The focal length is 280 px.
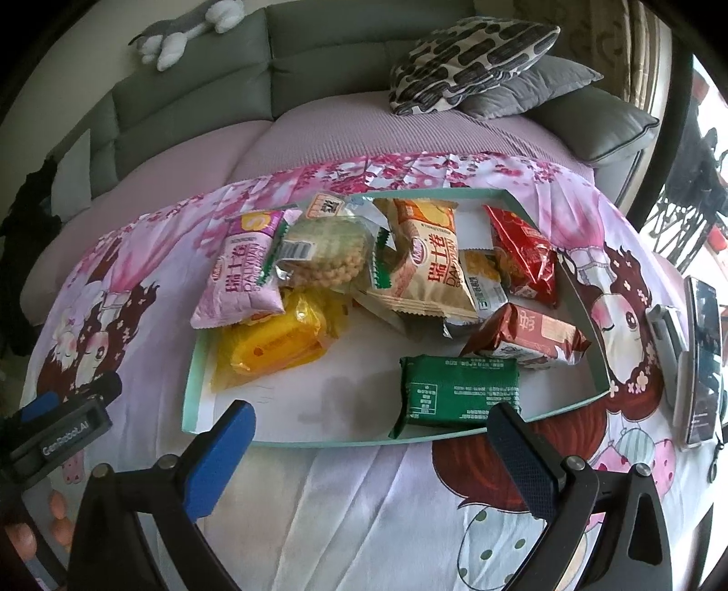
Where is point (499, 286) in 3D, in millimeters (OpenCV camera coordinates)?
(94, -25, 187)

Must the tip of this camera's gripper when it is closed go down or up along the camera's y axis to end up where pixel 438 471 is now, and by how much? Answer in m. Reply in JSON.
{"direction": "down", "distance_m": 0.056}

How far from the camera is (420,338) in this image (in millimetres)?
200

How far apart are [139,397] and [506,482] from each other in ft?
1.019

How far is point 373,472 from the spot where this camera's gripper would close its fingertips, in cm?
6.3

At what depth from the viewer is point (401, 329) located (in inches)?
8.02

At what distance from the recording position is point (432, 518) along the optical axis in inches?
5.32

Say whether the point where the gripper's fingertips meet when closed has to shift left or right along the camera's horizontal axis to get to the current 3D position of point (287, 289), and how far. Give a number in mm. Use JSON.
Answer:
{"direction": "left", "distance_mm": 51}

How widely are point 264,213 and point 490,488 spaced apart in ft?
0.794

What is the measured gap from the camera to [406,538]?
0.427 ft

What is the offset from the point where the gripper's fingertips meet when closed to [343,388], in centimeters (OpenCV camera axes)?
(-1.8, 0.9, 5.7)

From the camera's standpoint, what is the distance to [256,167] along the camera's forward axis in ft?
1.399

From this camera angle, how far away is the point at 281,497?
0.148 meters

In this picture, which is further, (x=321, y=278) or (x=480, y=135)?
(x=480, y=135)

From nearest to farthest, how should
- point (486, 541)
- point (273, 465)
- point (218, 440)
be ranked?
point (218, 440)
point (486, 541)
point (273, 465)

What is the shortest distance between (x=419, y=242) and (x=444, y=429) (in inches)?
4.27

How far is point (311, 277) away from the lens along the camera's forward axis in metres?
0.157

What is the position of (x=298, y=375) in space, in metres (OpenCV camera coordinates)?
(-0.051, 0.039, 0.194)

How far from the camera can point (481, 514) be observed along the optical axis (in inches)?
5.18

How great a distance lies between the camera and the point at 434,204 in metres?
0.191

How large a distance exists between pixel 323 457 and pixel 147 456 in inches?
6.44

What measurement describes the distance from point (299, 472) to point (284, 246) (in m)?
0.141

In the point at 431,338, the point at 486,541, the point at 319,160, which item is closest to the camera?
the point at 486,541

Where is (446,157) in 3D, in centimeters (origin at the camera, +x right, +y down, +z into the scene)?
(11.6, -24.6, 35.7)

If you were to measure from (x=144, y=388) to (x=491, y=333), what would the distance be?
291 millimetres

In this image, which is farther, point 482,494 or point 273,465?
point 273,465
